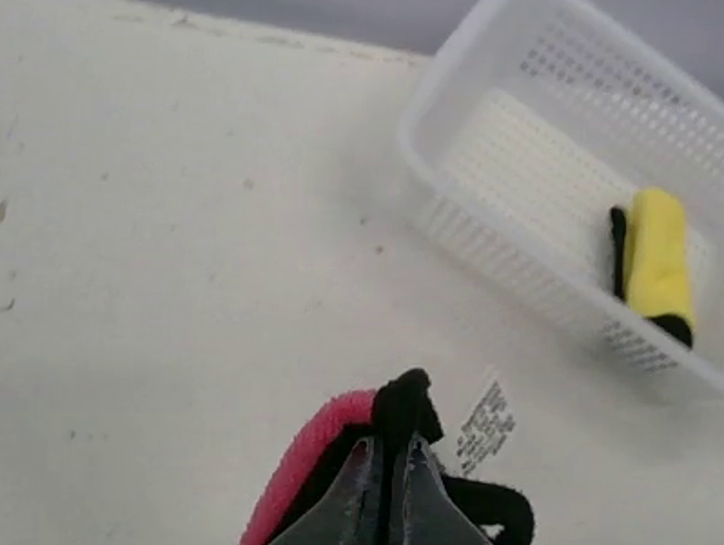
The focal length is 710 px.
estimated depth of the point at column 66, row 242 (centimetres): 48.3
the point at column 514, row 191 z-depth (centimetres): 61.3
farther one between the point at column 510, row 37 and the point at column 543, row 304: point at column 510, row 37
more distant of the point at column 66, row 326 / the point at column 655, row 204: point at column 655, row 204
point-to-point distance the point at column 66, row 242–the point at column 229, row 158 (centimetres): 13.1
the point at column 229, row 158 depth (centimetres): 54.7
